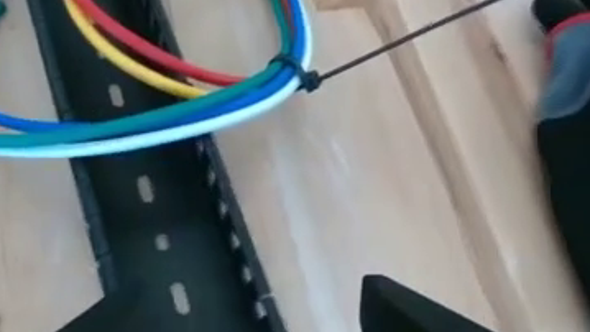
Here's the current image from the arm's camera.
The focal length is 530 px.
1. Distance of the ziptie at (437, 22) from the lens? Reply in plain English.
The ziptie at (437, 22) has a depth from the camera of 0.295 metres.
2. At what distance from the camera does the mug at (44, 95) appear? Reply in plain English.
I can't answer that: there isn't a mug in the photo.
